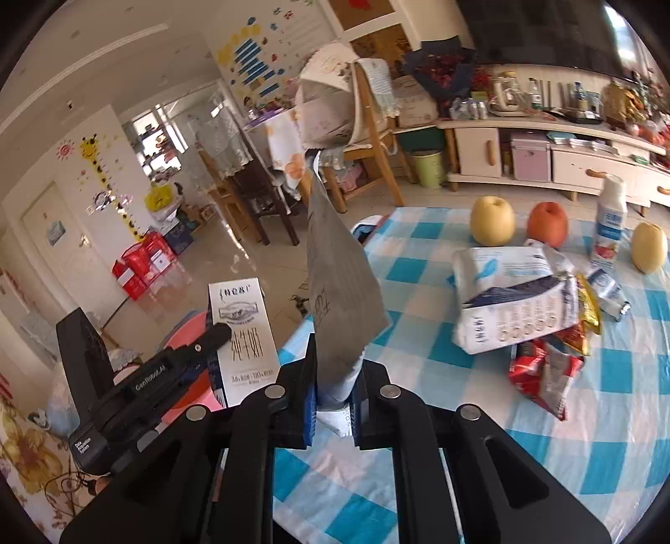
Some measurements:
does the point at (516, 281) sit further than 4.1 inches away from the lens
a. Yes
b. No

a

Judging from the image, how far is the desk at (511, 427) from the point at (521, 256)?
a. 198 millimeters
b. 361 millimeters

a

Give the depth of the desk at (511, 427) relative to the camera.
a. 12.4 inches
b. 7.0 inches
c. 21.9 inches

b

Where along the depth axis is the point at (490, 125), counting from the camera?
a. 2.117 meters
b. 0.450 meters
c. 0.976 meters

c

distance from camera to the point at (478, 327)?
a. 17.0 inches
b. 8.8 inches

b

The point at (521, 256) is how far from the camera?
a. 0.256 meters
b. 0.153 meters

a

